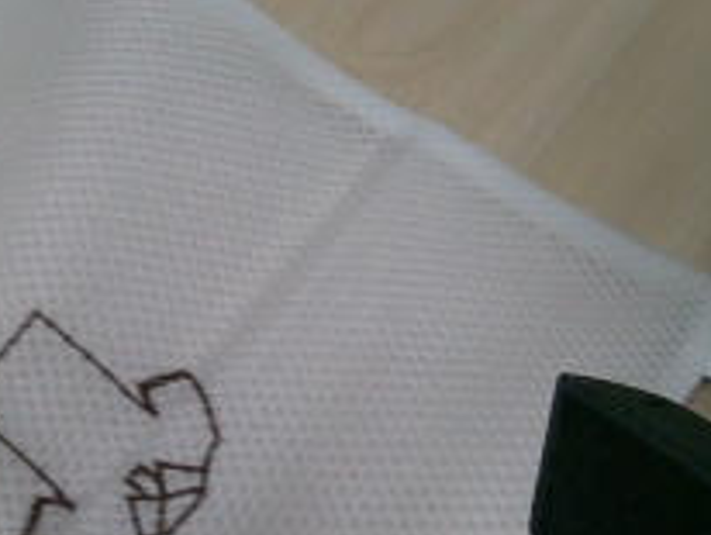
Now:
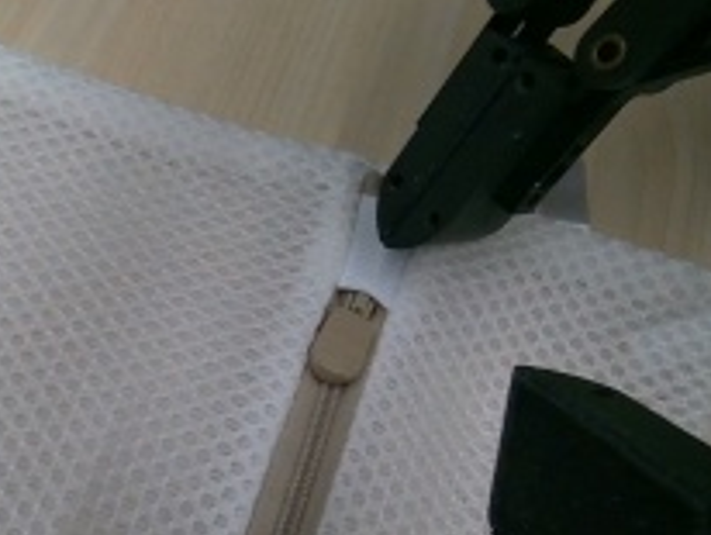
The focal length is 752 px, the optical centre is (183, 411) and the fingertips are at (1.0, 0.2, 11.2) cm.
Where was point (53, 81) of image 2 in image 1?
[507, 180]
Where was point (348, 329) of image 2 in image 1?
out of view
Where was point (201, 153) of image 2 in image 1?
[612, 257]
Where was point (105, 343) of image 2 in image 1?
[517, 399]
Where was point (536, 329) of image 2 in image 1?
out of view
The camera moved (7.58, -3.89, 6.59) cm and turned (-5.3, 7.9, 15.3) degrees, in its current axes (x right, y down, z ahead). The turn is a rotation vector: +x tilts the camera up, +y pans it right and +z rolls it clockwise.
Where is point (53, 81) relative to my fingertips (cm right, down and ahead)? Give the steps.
Match in image 1: (507, 180)
Lens distortion: small
Corrected for the turn = (507, 180) rotated by (5.3, -7.9, -15.3) degrees = (321, 49)
Disparity in x = 321 - 53 = 268 px
Pixels from centre = 321 - 183 = 138 px
Depth = (focal length * move right - pixels from centre * move ahead) / disparity = (752 * 7.58 - 138 * 6.59) / 268 = (5700.16 - 909.42) / 268 = 4790.74 / 268 = 17.9 cm
Right of the camera = (x - centre x) * depth / focal length = (53 - 183) * 17.9 / 752 = -3.1 cm
Down from the camera = (y - centre y) * depth / focal length = (81 - 411) * 17.9 / 752 = -7.9 cm
From the fingertips = (right, down, depth) - fingertips = (-3.1, -7.9, 17.9) - (1.0, 0.2, 11.2) = (-4.1, -8.1, 6.7) cm
Between the fingers? no
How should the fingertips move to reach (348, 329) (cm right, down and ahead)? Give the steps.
Match in image 1: out of view, so can't triangulate
Estimated depth ~ 15.8 cm
Right of the camera = (x - centre x) * depth / focal length = (348 - 183) * 15.8 / 752 = 3.5 cm
Down from the camera = (y - centre y) * depth / focal length = (329 - 411) * 15.8 / 752 = -1.7 cm
From the fingertips = (right, down, depth) - fingertips = (3.5, -1.7, 15.8) - (1.0, 0.2, 11.2) = (2.5, -1.9, 4.6) cm
Between the fingers? no
